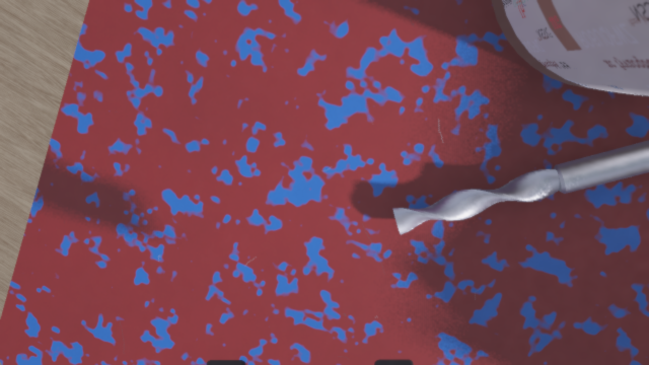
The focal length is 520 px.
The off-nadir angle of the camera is 15 degrees.
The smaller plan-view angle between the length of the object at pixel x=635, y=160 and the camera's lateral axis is 18 degrees.
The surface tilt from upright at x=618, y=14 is 0 degrees.
